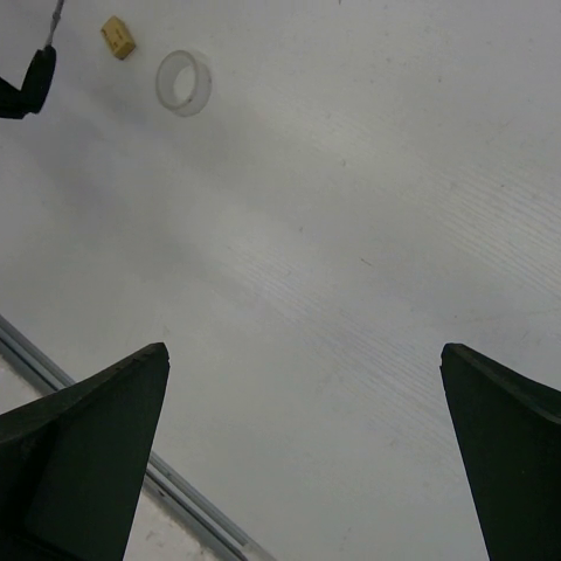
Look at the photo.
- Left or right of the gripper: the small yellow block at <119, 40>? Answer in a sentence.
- Relative to my fingers, the small yellow block at <119, 40> is on my left.
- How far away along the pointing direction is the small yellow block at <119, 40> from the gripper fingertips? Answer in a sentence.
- Ignoring sideways offset, the small yellow block at <119, 40> is ahead of the fingertips along the gripper's pointing direction by 38.4 centimetres.
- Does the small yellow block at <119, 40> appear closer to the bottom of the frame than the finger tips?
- No.
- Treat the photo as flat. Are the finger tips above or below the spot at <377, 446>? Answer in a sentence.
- In the photo, the finger tips are above the spot at <377, 446>.
